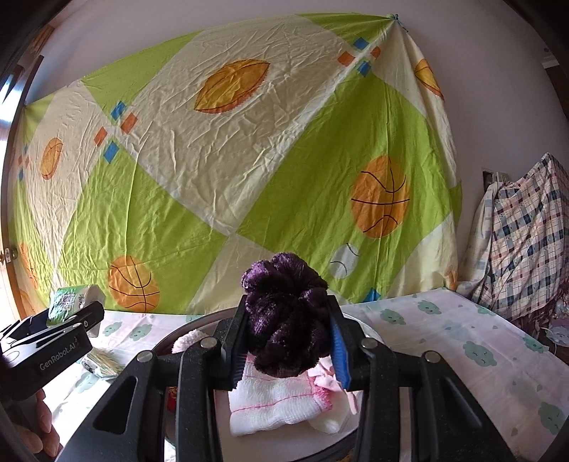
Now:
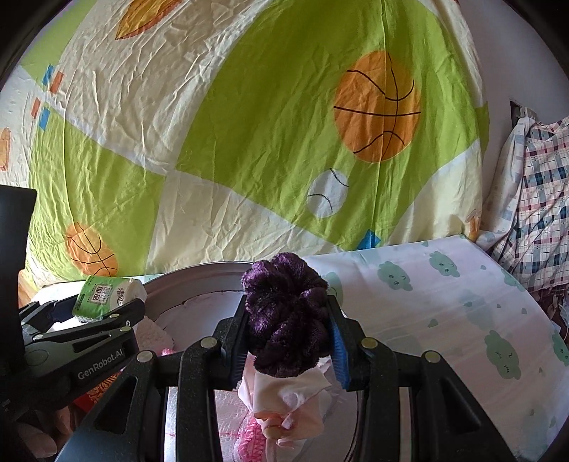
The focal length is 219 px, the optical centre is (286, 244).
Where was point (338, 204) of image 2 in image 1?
[351, 269]
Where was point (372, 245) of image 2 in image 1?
[375, 299]
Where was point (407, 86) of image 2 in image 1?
[400, 180]
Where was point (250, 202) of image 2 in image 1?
hidden
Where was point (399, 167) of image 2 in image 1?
[394, 240]
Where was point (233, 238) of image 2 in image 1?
hidden
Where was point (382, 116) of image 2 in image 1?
[383, 205]
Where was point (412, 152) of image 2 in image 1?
[403, 229]
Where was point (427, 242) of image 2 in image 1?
[416, 295]
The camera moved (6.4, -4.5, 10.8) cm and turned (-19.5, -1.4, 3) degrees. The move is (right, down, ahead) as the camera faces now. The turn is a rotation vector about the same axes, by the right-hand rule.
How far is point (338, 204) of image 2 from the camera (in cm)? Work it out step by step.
In image 1: (351, 269)
Lens distortion: small
Without the rotation = (351, 269) rotated by (19.5, 1.4, -3) degrees = (358, 190)
Shift in x = 358 - 338 = 20 px
Pixels from centre = 358 - 286 = 72 px
Depth = (focal length × move right - pixels from centre × move ahead) / shift = (219 × 6.4 - 72 × 10.8) / 20 = (1401.6 - 777.6) / 20 = 624 / 20 = 31.2 cm
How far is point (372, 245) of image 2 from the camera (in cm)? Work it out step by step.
In image 1: (375, 299)
Lens distortion: too large to triangulate
Depth by eye ≈ 34.2 cm
